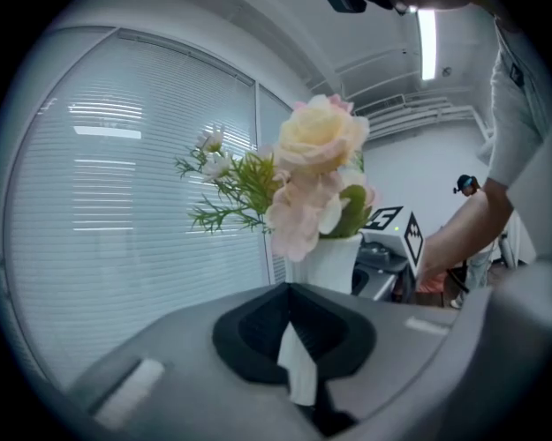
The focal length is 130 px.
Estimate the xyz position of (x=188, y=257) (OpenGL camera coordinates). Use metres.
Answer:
(-0.318, -0.137, -0.430)

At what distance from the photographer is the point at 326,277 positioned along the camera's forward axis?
10.5 cm

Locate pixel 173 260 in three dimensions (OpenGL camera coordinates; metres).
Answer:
(-0.354, -0.139, -0.389)

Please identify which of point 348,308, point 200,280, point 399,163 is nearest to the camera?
point 348,308

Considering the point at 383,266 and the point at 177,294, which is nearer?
the point at 383,266

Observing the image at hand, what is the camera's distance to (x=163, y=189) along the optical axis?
0.388m

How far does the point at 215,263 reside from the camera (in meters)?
0.505

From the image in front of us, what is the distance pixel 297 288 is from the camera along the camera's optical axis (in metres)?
0.092

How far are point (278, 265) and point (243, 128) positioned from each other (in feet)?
2.737

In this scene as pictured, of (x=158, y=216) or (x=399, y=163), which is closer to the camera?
(x=158, y=216)

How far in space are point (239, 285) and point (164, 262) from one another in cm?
32.4

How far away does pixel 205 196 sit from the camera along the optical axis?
50.5 cm

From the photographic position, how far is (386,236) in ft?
0.394

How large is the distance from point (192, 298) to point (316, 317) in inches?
20.80

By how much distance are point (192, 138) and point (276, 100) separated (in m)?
1.017

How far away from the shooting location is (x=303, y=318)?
0.081 m

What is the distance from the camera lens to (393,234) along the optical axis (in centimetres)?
11.1

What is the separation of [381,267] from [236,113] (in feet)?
3.118

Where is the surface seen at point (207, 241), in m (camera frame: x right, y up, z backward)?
(-0.269, -0.082, -0.494)

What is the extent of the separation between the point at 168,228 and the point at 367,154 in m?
3.213

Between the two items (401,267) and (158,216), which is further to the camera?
(158,216)

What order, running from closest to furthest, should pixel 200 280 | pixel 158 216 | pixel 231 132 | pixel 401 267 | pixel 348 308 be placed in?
pixel 348 308, pixel 401 267, pixel 158 216, pixel 200 280, pixel 231 132

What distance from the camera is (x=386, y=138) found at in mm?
1888
